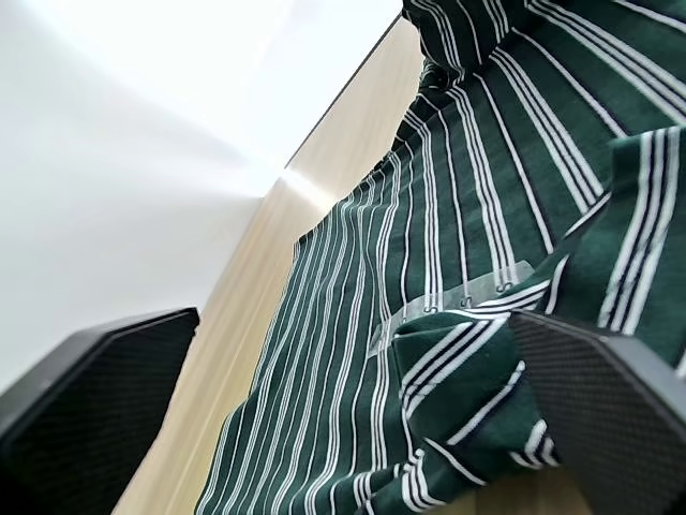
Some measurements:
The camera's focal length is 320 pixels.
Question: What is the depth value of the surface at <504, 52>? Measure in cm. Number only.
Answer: 22.7

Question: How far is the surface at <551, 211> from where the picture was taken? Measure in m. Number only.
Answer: 0.134

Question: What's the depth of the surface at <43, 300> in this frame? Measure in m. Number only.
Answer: 0.560

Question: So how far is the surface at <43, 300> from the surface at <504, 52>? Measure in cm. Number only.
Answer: 74.4

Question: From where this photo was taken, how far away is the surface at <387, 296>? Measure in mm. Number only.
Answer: 197

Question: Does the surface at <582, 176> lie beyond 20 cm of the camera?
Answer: no

